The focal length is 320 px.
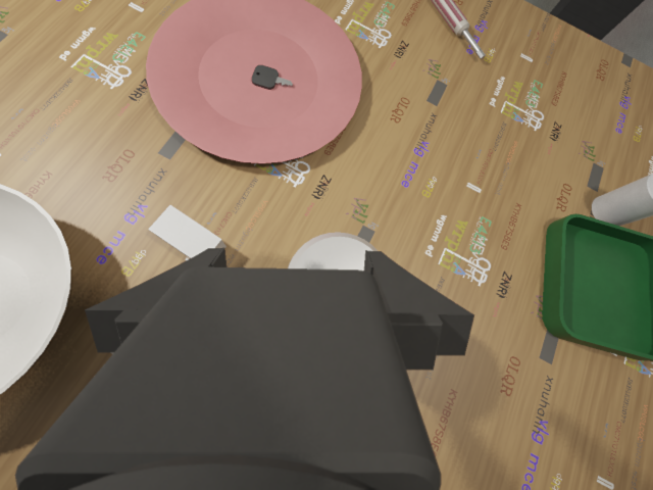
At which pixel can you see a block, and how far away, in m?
[184,233], 0.283 m

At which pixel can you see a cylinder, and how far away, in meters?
(625, 203), 0.340 meters

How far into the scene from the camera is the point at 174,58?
344 mm

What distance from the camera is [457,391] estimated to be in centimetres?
30.4

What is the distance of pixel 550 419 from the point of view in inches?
12.17

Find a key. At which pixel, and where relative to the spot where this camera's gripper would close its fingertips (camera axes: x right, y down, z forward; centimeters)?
(268, 78), offset (-5.0, -19.2, 20.7)

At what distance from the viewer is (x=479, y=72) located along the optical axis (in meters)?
0.41

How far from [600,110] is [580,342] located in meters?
0.31

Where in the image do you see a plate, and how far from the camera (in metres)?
[223, 63], 0.359 metres

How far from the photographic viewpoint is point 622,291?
1.156 ft

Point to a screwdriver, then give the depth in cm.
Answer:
(457, 22), 40.8 cm

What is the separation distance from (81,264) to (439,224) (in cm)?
34.9

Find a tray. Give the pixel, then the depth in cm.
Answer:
(599,286), 35.0 cm

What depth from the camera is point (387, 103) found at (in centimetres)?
37.9

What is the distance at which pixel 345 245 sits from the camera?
0.651 feet

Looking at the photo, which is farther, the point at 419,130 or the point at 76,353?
the point at 419,130

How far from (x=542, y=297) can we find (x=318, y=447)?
38.0 centimetres

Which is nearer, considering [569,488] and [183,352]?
[183,352]

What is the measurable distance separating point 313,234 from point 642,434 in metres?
0.38

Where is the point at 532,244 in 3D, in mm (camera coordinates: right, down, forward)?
(227, -1, 356)

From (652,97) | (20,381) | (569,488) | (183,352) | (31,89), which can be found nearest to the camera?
(183,352)

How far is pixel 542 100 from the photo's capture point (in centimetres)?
41.2

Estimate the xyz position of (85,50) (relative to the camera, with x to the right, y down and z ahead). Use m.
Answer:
(-0.258, -0.208, 0.345)
